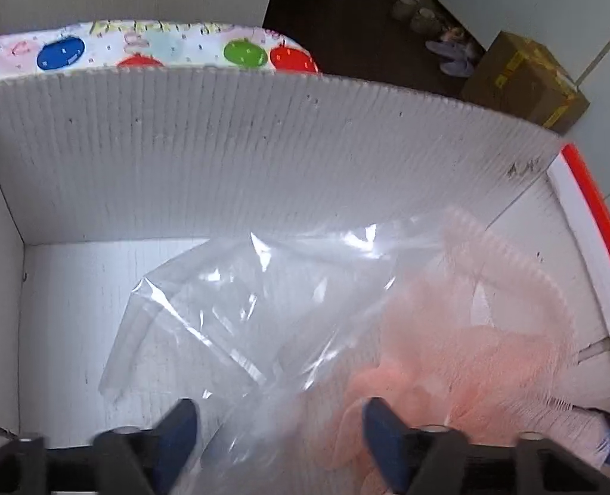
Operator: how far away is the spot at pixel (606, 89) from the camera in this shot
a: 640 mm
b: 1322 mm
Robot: b
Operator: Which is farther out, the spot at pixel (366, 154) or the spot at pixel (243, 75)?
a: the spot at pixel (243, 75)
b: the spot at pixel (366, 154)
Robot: b
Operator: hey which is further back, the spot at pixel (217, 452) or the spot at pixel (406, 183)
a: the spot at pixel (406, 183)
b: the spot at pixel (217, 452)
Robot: a
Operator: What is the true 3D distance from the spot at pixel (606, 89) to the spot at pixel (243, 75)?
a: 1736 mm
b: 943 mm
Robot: a
